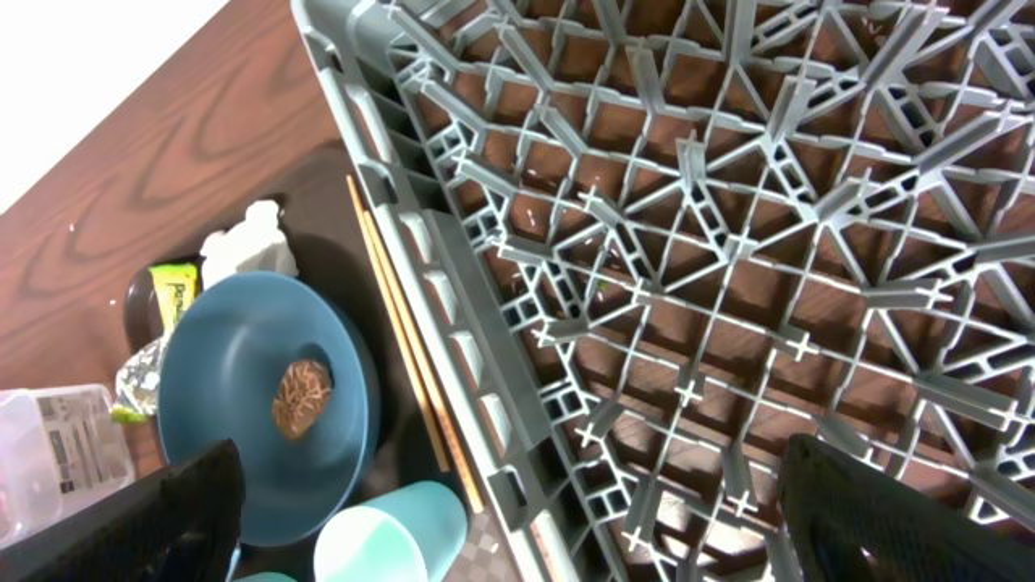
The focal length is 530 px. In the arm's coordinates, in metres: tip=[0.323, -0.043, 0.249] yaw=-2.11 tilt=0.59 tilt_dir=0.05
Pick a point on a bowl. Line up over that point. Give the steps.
Bowl: at (261, 324)
Where the gripper would land: (654, 363)
Offset right in the image ≈ -0.317 m
Offset up in the image ≈ 0.021 m
Image right, in the arm's axes = (cos(yaw), sin(yaw)) = (cos(-2.11), sin(-2.11)) = (-0.513, -0.858)
Image up, in the arm's axes = (-sin(yaw), cos(yaw)) = (0.858, -0.513)
Move = offset right * image right + offset up * image up = -0.317 * (-0.513, -0.858) + 0.021 * (0.858, -0.513) = (0.181, 0.261) m
Target = tip + move = (0.323, -0.043) + (0.181, 0.261) = (0.504, 0.218) m
Distance to move = sqrt(0.181^2 + 0.261^2) = 0.318 m
Lined up before moving (within 0.02 m)? 0.318 >= 0.02, so no
